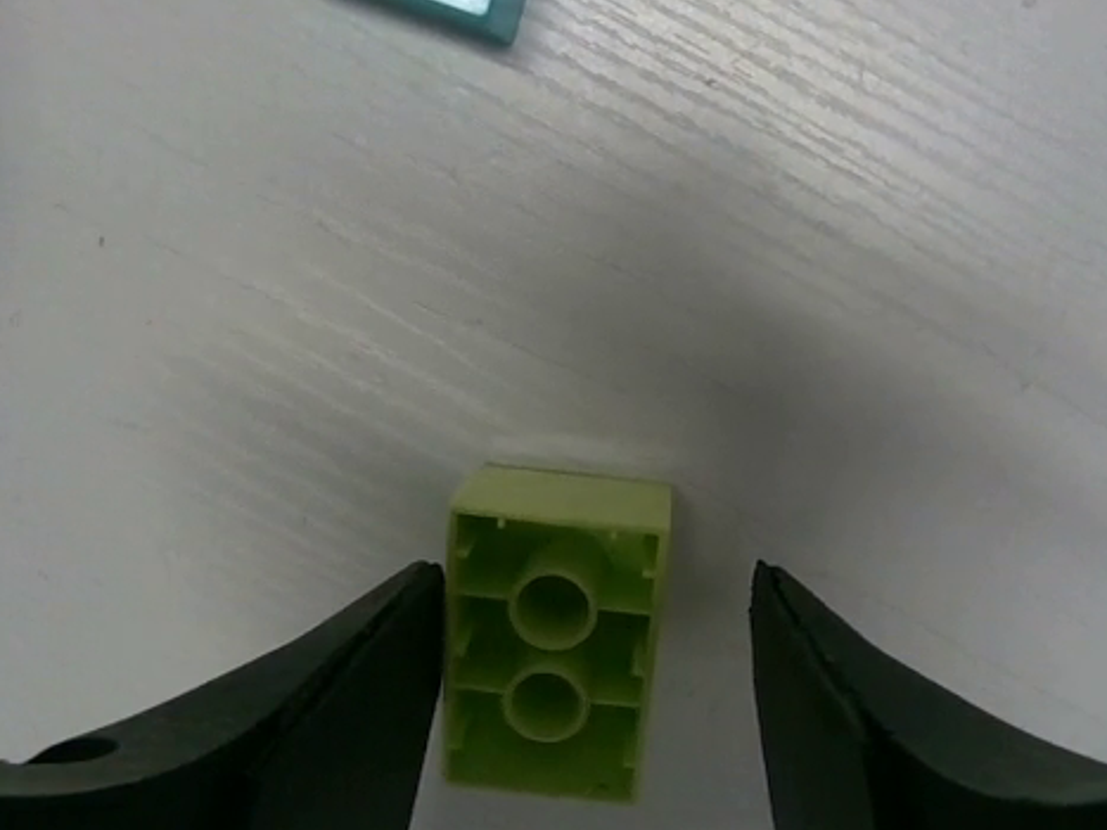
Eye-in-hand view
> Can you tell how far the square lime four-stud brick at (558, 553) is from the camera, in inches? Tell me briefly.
The square lime four-stud brick at (558, 553) appears at a camera distance of 5.3 inches.
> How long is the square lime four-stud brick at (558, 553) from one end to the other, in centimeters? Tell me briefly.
Measured end to end, the square lime four-stud brick at (558, 553) is approximately 5.0 centimeters.
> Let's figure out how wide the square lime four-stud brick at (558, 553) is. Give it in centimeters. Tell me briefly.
The real-world width of the square lime four-stud brick at (558, 553) is close to 3.1 centimeters.
